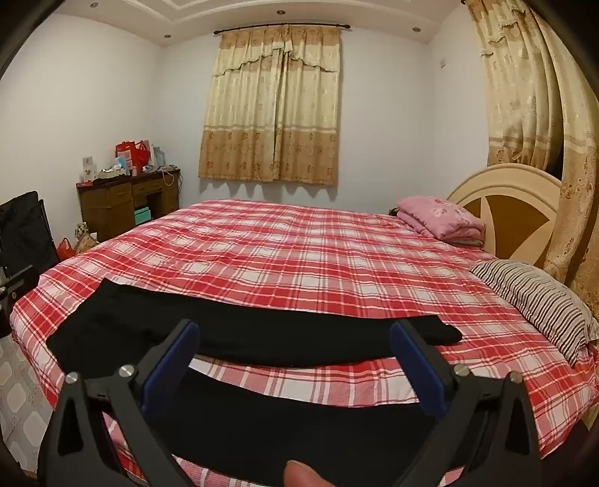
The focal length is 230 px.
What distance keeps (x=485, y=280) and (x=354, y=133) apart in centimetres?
198.3

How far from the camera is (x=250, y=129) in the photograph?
84.74 inches

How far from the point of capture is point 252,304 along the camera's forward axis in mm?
503

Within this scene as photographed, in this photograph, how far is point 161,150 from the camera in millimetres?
2395

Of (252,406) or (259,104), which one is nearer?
(252,406)

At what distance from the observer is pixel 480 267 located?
69.5cm

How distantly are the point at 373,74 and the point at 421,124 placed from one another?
0.752 meters

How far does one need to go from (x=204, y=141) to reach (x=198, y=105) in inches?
20.43

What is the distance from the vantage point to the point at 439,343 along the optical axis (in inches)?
14.49

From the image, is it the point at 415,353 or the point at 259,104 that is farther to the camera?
the point at 259,104

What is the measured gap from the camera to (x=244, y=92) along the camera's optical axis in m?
2.004

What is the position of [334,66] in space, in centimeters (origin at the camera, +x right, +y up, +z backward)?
(44.4, 197.1, -175.9)

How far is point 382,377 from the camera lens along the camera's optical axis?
0.308 m

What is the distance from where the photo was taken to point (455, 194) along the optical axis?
1.441m

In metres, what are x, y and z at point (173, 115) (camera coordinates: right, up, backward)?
(-1.498, 1.773, -2.214)

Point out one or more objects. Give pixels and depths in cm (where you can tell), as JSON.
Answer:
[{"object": "striped pillow", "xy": [539, 303]}, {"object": "pants", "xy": [239, 329], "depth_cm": 40.6}, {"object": "headboard", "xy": [509, 202]}, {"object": "folded pink quilt", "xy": [441, 221], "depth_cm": 105.3}]

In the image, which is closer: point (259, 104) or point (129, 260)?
point (129, 260)

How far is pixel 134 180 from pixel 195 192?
2.906 feet
